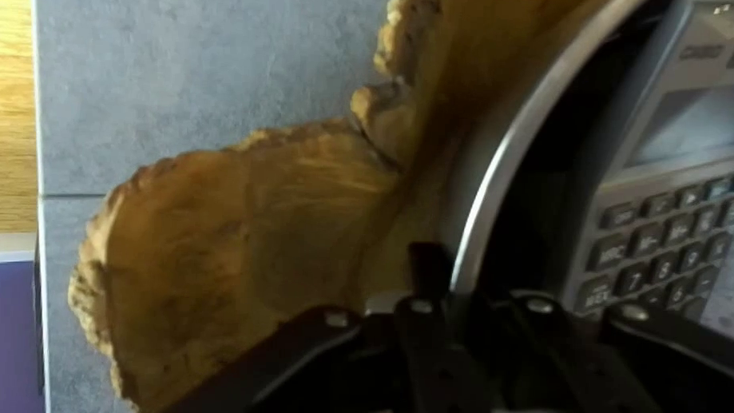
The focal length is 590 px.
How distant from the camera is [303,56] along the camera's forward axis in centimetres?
18.9

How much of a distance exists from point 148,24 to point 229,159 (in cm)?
6.5

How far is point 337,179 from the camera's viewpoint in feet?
0.460

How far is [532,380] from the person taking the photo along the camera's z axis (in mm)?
112

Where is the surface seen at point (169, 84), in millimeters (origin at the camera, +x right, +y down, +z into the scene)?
(-59, -37, 173)

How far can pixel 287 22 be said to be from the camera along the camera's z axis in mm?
184

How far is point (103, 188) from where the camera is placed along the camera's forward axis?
0.171m

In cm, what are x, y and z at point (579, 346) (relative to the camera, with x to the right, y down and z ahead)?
(3.7, 2.5, 10.5)

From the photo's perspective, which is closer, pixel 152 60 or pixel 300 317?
pixel 300 317

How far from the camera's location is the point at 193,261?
0.127 metres

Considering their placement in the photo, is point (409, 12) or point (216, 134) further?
point (216, 134)

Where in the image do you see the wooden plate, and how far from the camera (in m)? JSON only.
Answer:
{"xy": [178, 272], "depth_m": 0.125}

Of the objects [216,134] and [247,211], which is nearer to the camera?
[247,211]

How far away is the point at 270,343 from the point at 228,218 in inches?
1.29

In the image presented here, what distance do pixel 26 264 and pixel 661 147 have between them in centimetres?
91.6

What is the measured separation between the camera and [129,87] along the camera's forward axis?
16.8cm

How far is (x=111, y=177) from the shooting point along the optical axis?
6.75 inches

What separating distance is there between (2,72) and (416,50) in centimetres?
83.5
